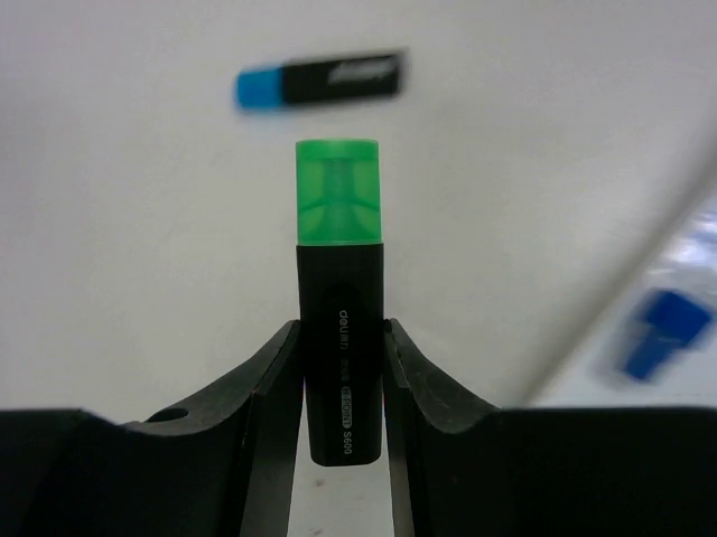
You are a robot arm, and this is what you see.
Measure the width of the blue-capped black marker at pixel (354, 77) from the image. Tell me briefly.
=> 0.022 metres, roughly.
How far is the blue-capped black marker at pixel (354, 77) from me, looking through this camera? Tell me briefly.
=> Approximately 0.235 metres.
